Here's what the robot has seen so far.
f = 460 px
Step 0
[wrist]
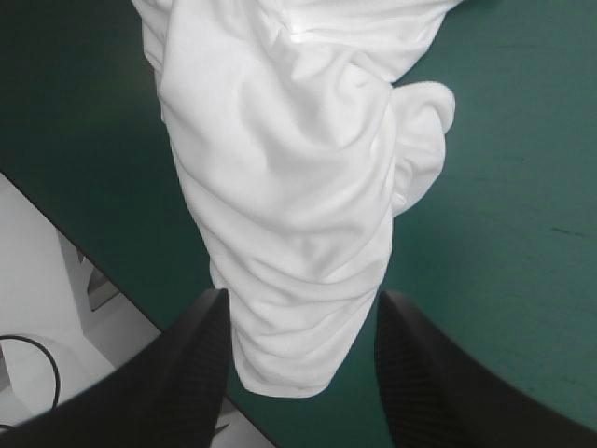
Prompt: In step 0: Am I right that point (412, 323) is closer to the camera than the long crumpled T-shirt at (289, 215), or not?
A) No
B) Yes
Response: B

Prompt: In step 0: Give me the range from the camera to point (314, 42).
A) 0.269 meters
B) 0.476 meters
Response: A

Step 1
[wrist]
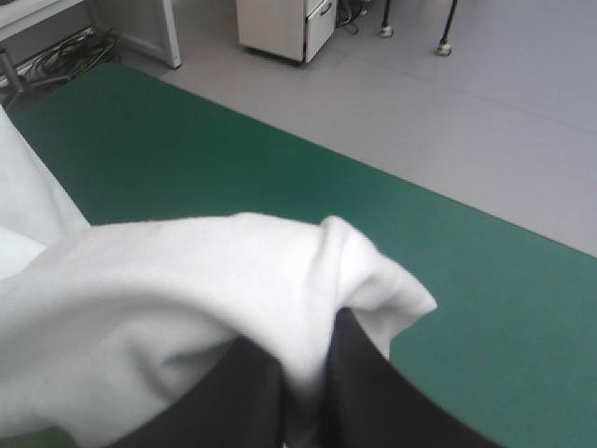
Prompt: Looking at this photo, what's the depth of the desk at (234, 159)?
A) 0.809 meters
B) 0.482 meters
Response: A

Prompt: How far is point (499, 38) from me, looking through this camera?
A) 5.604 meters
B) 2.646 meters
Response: B

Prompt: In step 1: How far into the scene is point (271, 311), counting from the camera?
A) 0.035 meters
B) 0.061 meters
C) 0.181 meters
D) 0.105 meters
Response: D

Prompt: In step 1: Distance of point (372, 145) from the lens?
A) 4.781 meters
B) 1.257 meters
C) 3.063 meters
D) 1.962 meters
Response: D

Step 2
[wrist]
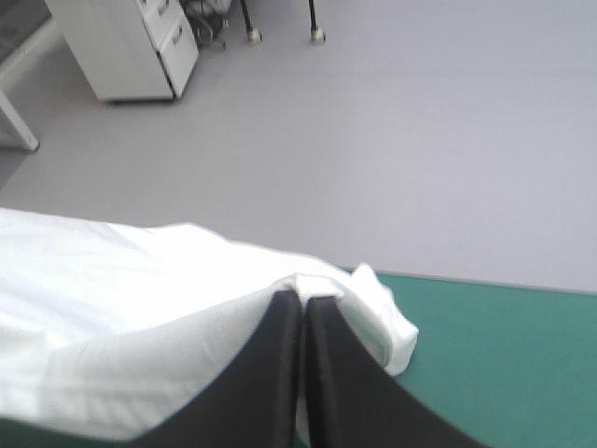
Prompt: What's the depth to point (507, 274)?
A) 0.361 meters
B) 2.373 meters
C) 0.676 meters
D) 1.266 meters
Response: D

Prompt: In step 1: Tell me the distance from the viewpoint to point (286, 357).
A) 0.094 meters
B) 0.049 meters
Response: A

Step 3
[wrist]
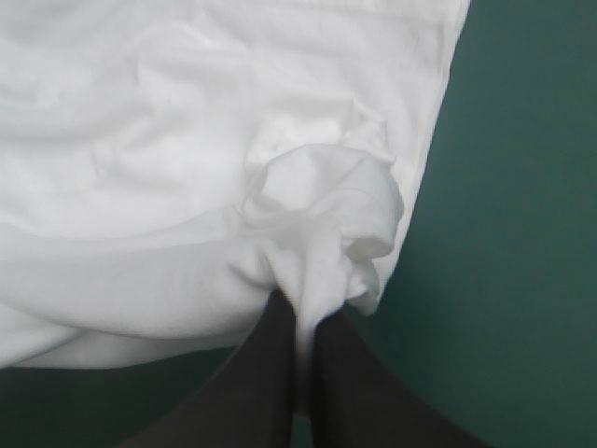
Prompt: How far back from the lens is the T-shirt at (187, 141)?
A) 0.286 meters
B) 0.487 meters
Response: A

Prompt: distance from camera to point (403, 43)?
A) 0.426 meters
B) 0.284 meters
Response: B

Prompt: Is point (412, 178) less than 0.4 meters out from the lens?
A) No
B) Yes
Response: B

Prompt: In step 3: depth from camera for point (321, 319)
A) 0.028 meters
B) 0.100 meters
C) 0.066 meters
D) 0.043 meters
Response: B

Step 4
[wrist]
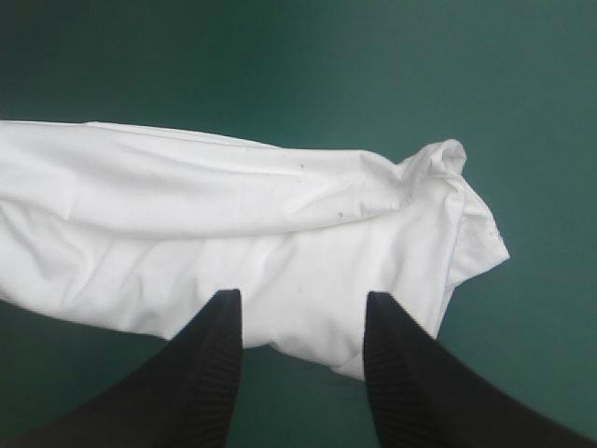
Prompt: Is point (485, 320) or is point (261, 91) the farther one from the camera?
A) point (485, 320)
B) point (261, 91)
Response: B

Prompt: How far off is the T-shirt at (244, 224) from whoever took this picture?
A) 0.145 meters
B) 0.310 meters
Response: B

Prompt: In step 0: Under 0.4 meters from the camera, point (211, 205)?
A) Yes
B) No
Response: A

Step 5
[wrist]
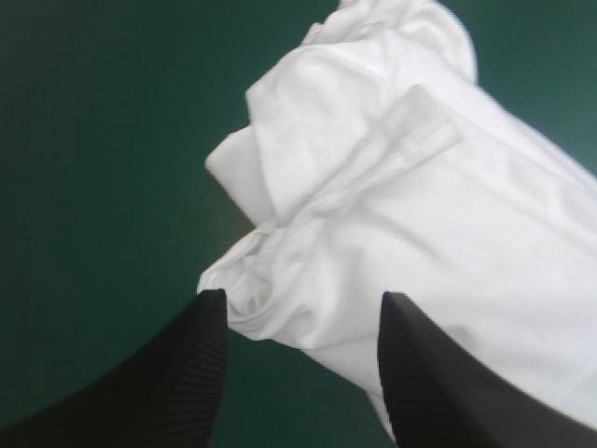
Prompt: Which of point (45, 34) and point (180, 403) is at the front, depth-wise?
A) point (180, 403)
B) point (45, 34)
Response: A

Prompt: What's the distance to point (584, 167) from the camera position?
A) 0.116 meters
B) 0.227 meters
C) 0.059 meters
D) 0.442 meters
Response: B

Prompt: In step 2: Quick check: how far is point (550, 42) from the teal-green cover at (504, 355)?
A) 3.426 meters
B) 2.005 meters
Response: B

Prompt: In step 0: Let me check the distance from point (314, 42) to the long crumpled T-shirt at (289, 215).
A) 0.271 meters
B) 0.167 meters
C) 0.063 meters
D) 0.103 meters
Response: D

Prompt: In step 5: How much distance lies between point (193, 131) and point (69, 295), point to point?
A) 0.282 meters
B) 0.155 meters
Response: B

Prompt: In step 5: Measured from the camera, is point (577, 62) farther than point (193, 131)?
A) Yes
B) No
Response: B

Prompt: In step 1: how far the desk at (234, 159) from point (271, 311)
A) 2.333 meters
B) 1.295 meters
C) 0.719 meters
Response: C

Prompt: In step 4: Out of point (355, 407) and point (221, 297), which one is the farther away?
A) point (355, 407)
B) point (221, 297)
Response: A

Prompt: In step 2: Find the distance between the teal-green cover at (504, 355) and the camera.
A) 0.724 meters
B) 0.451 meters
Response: B

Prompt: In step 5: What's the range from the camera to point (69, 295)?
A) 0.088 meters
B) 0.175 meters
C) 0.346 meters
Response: C

